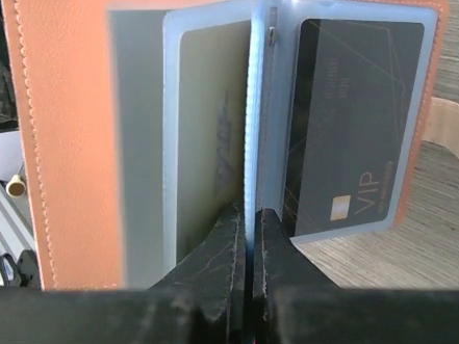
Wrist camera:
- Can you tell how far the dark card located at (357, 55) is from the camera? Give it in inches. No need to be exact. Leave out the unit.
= 5
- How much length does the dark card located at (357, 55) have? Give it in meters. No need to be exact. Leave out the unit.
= 0.07
